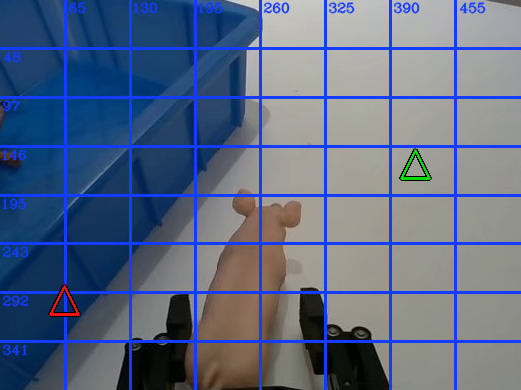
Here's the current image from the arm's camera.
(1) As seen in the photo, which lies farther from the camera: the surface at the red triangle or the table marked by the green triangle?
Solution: The table marked by the green triangle.
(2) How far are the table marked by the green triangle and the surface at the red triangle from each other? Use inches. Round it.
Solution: Roughly 8 inches.
